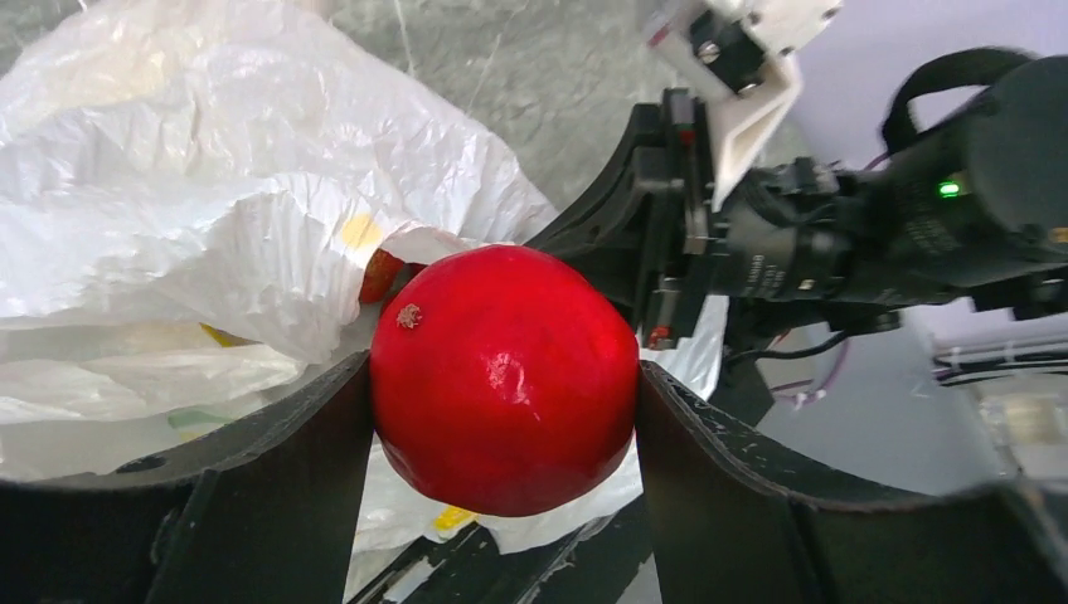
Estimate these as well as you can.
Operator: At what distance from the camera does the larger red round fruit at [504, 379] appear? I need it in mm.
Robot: 119 millimetres
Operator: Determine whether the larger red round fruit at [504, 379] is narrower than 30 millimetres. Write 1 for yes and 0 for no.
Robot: 0
